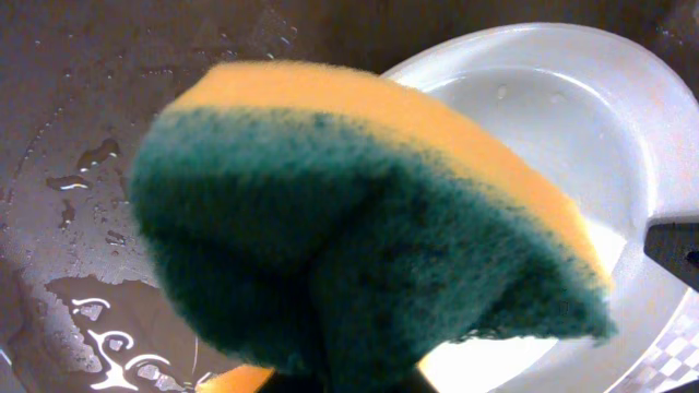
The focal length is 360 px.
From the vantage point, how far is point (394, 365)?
0.205 feet

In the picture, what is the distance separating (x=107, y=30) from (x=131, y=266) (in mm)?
77

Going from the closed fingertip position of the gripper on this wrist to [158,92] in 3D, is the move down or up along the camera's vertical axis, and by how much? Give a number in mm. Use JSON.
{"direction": "up", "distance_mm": 66}

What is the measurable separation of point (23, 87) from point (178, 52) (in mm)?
44

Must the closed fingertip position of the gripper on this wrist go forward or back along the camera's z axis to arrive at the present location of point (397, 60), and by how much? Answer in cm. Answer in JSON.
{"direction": "forward", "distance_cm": 2.2}

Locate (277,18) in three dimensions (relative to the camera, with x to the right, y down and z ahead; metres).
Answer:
(-0.022, -0.054, 0.106)

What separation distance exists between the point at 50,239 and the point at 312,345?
0.339 feet

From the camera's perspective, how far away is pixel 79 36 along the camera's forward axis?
9.8 centimetres

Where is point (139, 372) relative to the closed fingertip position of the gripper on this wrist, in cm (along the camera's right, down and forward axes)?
(-8.3, 3.6, 4.5)

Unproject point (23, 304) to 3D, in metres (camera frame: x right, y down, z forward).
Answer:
(-0.113, 0.037, 0.121)

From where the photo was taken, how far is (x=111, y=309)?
0.421ft

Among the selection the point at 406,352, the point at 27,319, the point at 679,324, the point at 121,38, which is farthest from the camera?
the point at 679,324

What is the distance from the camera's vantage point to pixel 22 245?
0.11 metres

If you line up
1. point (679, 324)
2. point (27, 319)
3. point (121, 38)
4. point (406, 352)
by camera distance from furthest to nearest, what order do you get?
point (679, 324), point (27, 319), point (121, 38), point (406, 352)

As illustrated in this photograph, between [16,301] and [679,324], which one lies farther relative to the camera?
[679,324]

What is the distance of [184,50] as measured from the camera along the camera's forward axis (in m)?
0.10

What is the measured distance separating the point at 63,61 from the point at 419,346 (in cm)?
12.0

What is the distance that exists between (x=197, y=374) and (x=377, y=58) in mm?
142

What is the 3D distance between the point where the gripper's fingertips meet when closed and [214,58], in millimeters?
86

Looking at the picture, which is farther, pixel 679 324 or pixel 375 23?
pixel 679 324

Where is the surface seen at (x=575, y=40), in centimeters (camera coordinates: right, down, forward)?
(7.7, -5.4, 12.1)

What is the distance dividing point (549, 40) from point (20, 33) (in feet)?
0.52

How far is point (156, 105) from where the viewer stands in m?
0.11

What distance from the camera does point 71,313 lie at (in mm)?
126

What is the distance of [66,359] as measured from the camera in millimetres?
131

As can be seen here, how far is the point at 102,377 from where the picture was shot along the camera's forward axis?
13.7 centimetres

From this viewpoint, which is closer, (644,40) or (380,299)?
(380,299)
